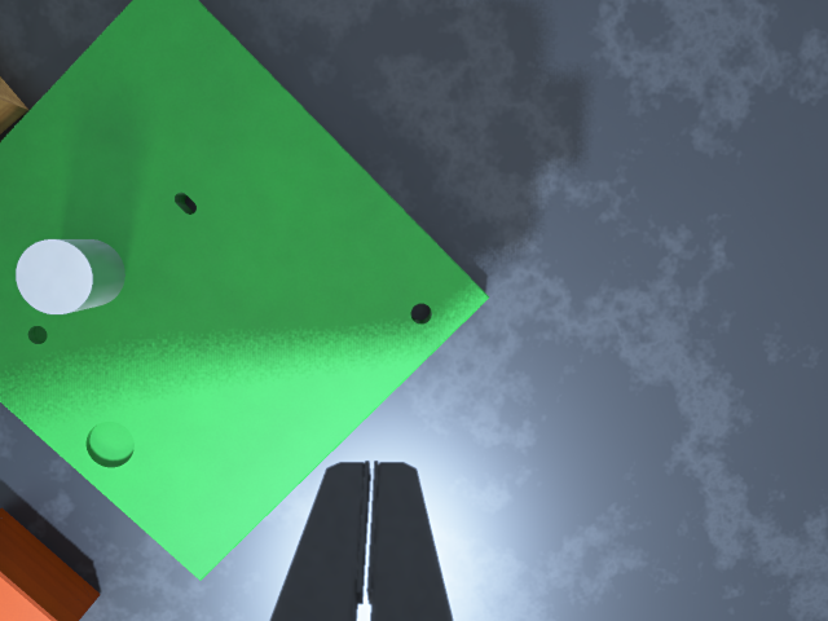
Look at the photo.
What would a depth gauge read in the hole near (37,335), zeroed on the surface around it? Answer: 5 mm
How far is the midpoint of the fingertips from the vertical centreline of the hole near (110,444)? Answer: 110 mm
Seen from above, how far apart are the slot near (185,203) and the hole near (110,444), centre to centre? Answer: 97 mm
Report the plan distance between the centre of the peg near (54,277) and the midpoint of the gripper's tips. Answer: 113 mm
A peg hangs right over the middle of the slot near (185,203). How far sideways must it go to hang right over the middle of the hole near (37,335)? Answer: 75 mm
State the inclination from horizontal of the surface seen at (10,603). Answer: 0 degrees
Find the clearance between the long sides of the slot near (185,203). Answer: 5 mm
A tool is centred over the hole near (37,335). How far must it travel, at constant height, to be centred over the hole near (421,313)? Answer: 144 mm
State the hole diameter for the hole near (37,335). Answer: 7 mm
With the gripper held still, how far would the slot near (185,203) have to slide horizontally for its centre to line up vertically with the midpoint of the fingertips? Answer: 94 mm
